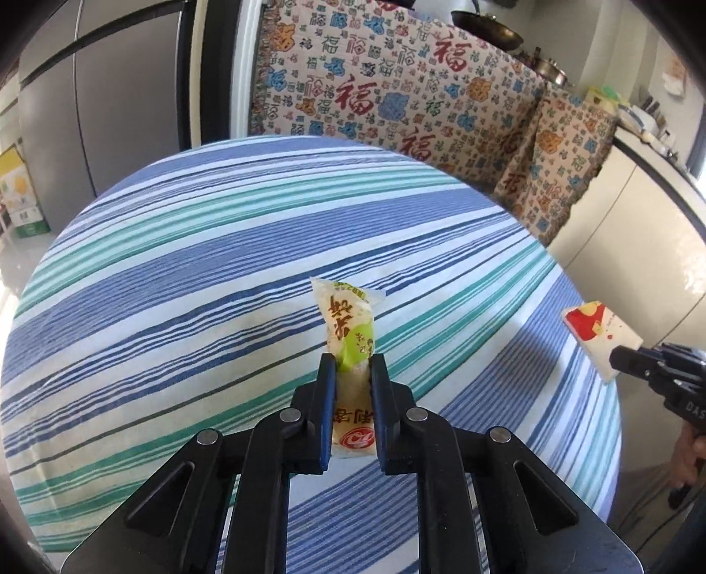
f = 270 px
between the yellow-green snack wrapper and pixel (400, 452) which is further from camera The yellow-green snack wrapper
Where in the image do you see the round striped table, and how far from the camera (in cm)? (198, 274), 18 cm
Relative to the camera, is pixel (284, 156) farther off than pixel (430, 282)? Yep
